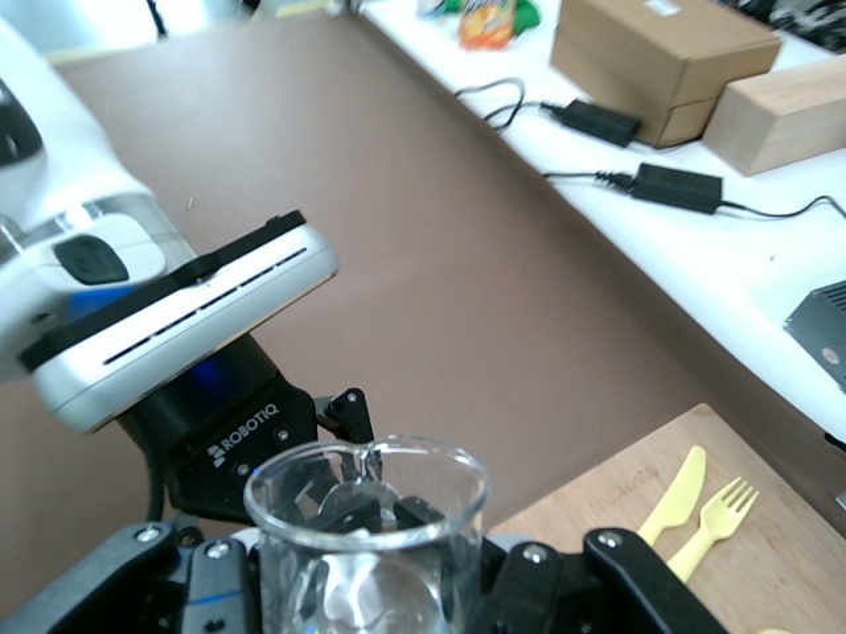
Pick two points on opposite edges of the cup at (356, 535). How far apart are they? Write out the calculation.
True span ≈ 4.8 cm
Endpoints: (261, 535), (481, 535)
Span in the image = 481 − 261 = 220 px
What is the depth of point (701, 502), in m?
0.40
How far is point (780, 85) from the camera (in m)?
0.68
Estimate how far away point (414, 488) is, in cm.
15.7
